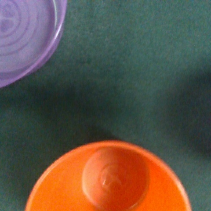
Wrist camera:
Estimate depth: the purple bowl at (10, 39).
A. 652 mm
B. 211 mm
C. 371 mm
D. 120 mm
B. 211 mm
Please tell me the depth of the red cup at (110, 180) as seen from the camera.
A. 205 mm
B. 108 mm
A. 205 mm
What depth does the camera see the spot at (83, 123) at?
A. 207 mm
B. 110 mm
A. 207 mm
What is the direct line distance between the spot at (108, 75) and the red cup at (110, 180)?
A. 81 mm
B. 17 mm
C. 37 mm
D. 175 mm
A. 81 mm
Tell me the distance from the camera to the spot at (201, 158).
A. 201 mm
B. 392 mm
A. 201 mm
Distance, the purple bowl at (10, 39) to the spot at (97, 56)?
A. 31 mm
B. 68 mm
B. 68 mm
